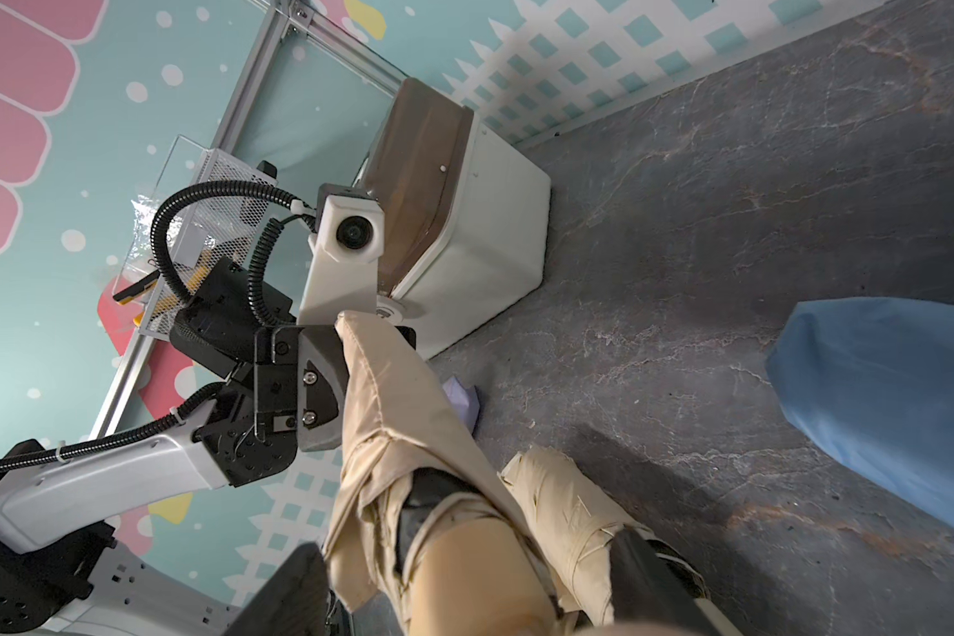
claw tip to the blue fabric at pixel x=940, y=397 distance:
181mm.
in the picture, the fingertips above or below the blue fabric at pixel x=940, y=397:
Below.
